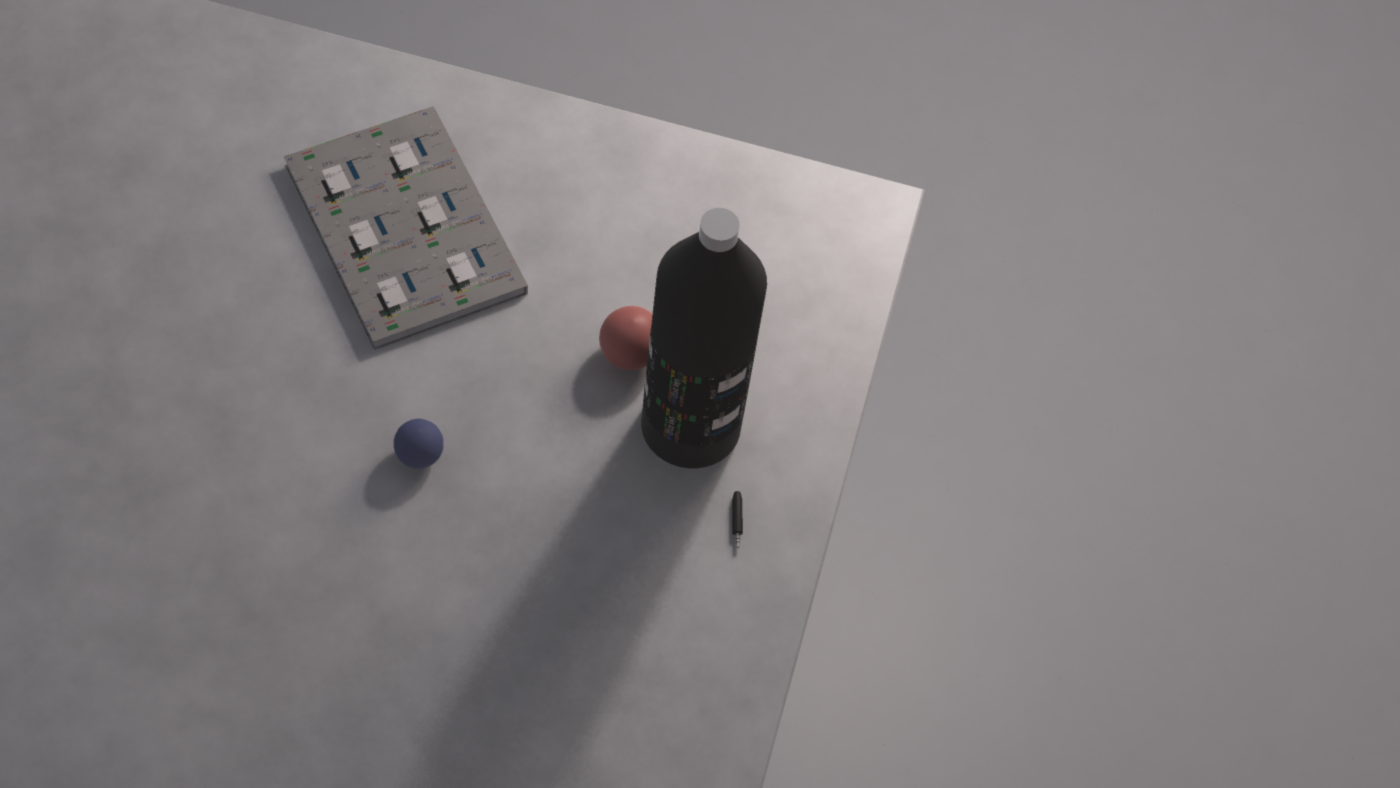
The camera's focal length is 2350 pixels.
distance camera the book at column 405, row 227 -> 7.0 feet
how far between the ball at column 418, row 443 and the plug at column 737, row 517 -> 0.9 feet
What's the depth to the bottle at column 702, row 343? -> 6.1 feet
